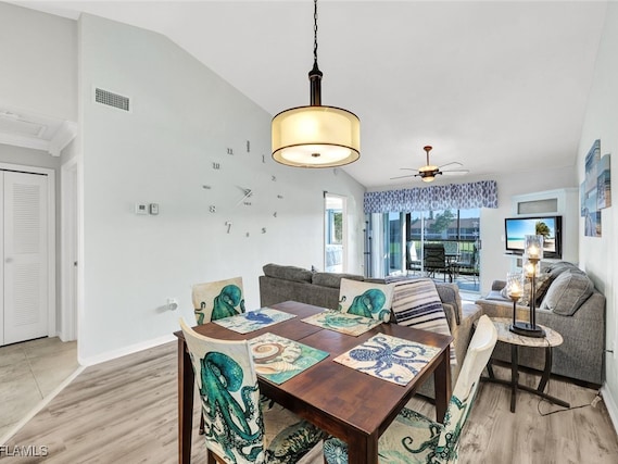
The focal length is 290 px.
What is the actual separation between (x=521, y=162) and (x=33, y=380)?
6956 mm

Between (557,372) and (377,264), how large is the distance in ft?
16.8

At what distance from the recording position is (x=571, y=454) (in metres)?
1.59

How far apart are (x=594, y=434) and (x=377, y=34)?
358 centimetres

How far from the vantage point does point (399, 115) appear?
13.1ft

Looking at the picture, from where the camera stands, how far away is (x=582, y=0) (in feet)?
7.05

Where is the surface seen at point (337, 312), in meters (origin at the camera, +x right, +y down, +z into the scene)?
(0.21, 0.57, 2.01)

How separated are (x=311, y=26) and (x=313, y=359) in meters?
3.09

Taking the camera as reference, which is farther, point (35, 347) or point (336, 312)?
point (35, 347)

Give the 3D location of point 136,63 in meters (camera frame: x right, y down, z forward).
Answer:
(-1.88, -1.84, 3.23)

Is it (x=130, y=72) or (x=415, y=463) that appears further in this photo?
(x=130, y=72)

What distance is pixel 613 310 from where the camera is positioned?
2.01m

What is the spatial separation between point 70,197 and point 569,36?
5.38 meters

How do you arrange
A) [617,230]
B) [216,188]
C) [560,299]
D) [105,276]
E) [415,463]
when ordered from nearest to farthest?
[415,463], [617,230], [560,299], [105,276], [216,188]

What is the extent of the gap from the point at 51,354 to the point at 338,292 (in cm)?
308

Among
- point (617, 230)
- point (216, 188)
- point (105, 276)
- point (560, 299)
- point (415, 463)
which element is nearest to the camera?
point (415, 463)

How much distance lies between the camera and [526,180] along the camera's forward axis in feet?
16.8

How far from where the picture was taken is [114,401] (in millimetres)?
2293

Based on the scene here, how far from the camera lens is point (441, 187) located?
604 centimetres

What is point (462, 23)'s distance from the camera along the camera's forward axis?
252cm

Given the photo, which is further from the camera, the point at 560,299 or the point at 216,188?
the point at 216,188

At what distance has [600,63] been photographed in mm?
2486

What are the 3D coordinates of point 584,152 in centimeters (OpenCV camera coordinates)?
(347, -100, 346)
